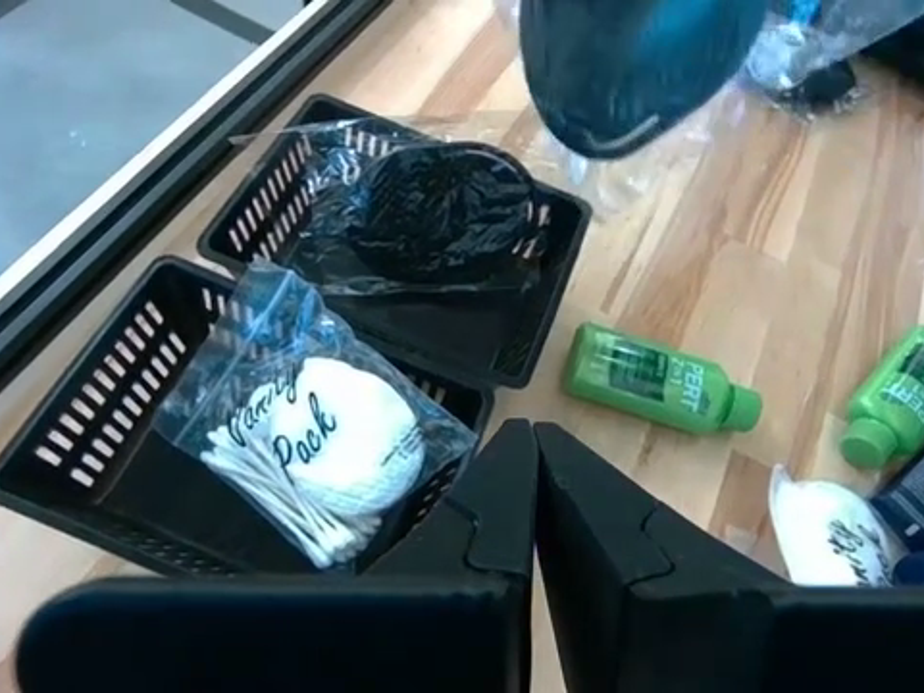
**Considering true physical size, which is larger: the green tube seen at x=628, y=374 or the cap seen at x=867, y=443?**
green tube

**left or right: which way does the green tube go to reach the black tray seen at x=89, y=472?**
left

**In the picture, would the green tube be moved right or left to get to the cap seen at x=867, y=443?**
right

